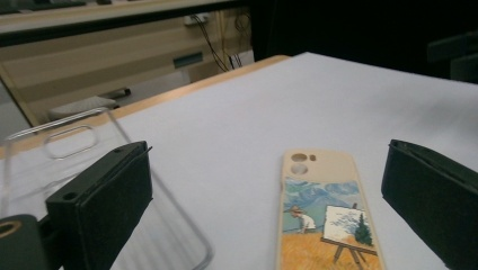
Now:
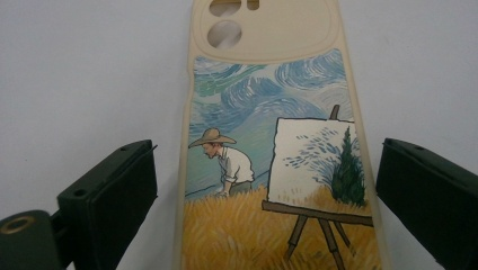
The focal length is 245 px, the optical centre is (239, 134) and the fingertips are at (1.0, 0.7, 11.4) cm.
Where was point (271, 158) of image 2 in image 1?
[324, 220]
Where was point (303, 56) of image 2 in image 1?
[338, 182]
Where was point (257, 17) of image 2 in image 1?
[315, 164]
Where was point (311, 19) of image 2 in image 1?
[341, 167]
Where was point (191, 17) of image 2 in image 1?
[281, 161]
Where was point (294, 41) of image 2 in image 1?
[333, 175]
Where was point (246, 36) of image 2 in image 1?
[310, 171]
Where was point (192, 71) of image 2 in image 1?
[284, 182]
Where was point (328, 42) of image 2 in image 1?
[350, 177]
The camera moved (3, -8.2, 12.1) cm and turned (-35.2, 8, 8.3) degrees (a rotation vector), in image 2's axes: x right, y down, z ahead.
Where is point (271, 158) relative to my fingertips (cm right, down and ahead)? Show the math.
Same point in image 1: (324, 220)
Lens distortion: small
Corrected for the turn = (324, 220) rotated by (35.2, -8, -8.3) degrees = (286, 54)
Parallax in y = 54 − 158 = -104 px
Pixels from centre = 54 − 134 = -80 px
Depth = (focal length × move down − pixels from centre × move ahead) ÷ parallax = (245 × (-8.2) − (-80) × 12.1) ÷ (-104) = (-2009 − (-968)) ÷ (-104) = -1041 ÷ (-104) = 10.0 cm
Right of the camera = (x − centre x) × depth ÷ focal length = (271 − 239) × 10.0 ÷ 245 = 1.3 cm
Down from the camera = (y − centre y) × depth ÷ focal length = (158 − 134) × 10.0 ÷ 245 = 1.0 cm
Offset = (right, down, depth) − fingertips = (1.3, 1.0, 10.0) − (1.0, 0.7, 11.4) = (0.3, 0.3, -1.4) cm
Between the fingers? yes
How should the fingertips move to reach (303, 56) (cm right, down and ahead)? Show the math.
Same point in image 1: (338, 182)
Lens distortion: small
Corrected for the turn = (338, 182) rotated by (35.2, -8, -8.3) degrees = (301, 12)
Parallax in y = 12 − 56 = -44 px
Pixels from centre = 12 − 134 = -122 px
Depth = (focal length × move down − pixels from centre × move ahead) ÷ parallax = (245 × (-8.2) − (-122) × 12.1) ÷ (-44) = (-2009 − (-1476.2)) ÷ (-44) = -532.8 ÷ (-44) = 12.1 cm
Right of the camera = (x − centre x) × depth ÷ focal length = (303 − 239) × 12.1 ÷ 245 = 3.2 cm
Down from the camera = (y − centre y) × depth ÷ focal length = (56 − 134) × 12.1 ÷ 245 = -3.9 cm
Offset = (right, down, depth) − fingertips = (3.2, -3.9, 12.1) − (1.0, 0.7, 11.4) = (2.2, -4.6, 0.7) cm
Between the fingers? no
